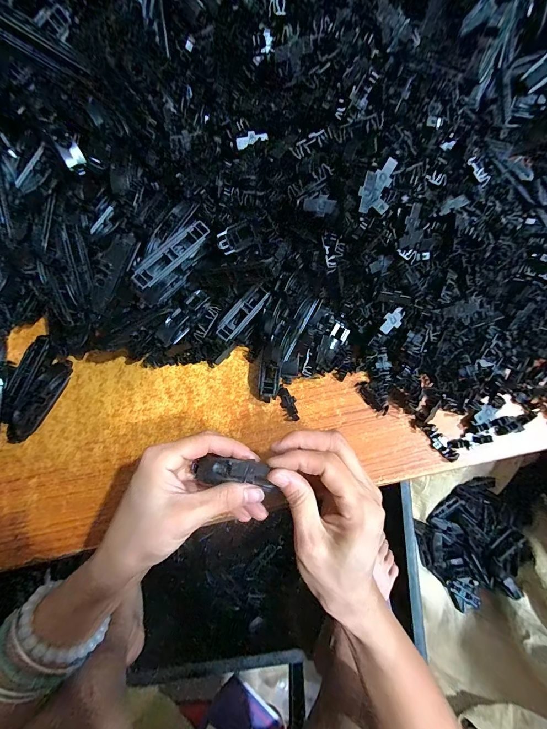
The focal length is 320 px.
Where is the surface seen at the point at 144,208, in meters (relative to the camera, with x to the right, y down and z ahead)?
(-0.116, -0.140, 0.289)

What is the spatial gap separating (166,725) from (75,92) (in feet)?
2.466

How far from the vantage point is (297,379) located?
305 mm

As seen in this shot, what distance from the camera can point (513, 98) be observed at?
0.336 metres

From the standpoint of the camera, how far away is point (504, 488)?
737 millimetres

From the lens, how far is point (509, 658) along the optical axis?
23.71 inches

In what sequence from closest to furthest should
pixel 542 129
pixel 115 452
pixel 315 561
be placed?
1. pixel 315 561
2. pixel 115 452
3. pixel 542 129

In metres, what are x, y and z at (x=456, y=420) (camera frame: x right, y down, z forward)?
(0.162, 0.049, 0.285)

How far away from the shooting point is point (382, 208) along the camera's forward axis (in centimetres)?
24.8

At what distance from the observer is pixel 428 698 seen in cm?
23.6

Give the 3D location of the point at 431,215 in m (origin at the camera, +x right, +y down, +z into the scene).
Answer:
(0.126, -0.119, 0.257)

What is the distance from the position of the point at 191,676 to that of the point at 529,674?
584mm

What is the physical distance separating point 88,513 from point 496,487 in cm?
82.9

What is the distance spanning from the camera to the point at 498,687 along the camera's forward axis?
0.588m

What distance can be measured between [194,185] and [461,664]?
3.095 ft

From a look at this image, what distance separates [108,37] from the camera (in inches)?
11.29

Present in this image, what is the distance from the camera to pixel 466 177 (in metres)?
0.265

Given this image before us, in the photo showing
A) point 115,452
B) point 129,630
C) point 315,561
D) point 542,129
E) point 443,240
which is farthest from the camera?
point 129,630

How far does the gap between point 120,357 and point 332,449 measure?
229 mm

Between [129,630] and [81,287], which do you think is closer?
[81,287]

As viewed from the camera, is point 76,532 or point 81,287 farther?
point 81,287

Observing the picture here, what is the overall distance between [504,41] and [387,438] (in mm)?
428

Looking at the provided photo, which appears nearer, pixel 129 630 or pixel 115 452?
pixel 115 452
